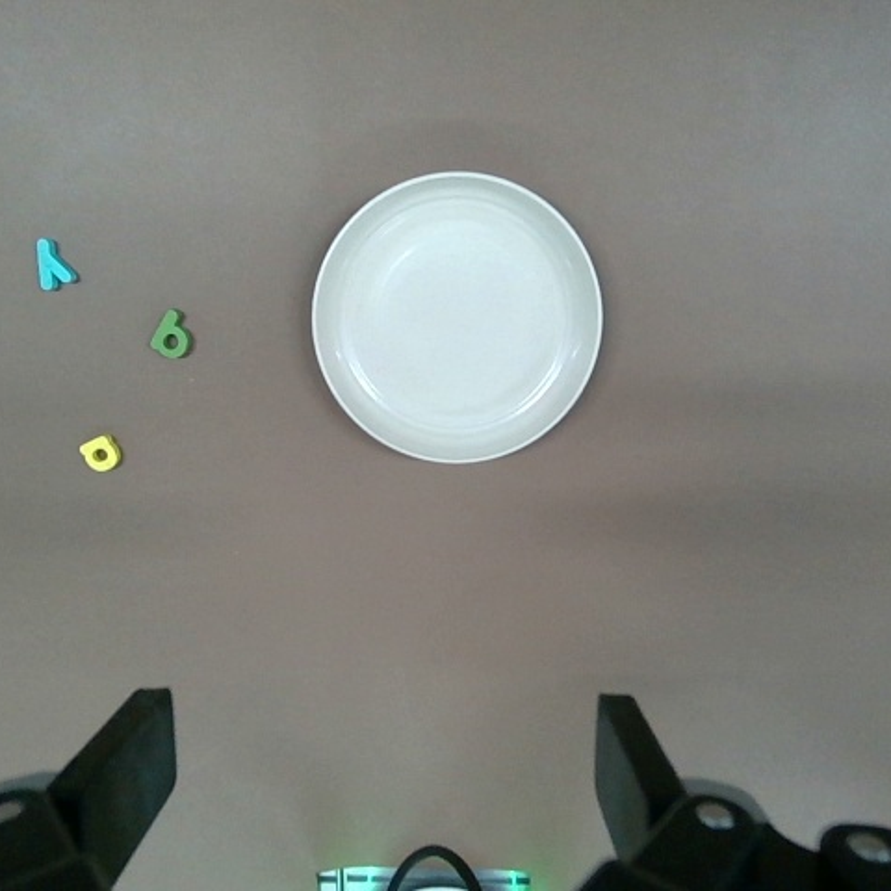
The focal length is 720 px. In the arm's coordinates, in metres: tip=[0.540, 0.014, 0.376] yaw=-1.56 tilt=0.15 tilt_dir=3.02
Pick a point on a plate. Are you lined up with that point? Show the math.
Plate: pixel (457, 314)
Spot straight below the gripper: (428, 395)
Offset right in the picture: about 0.021 m
Offset up in the picture: about 0.058 m
Picture right, in the arm's axes = (cos(yaw), sin(yaw)) = (cos(-1.56), sin(-1.56)) = (0.011, -1.000)
Picture up, in the arm's axes = (-sin(yaw), cos(yaw)) = (1.000, 0.011)
Move = offset right * picture right + offset up * picture up = 0.021 * (0.011, -1.000) + 0.058 * (1.000, 0.011) = (0.058, -0.020) m
Goal = tip + move = (0.540, 0.014) + (0.058, -0.020) = (0.598, -0.006) m
Distance to move = sqrt(0.058^2 + (-0.020)^2) = 0.061 m
Lined up (within 0.02 m)? 0.061 >= 0.02, so no
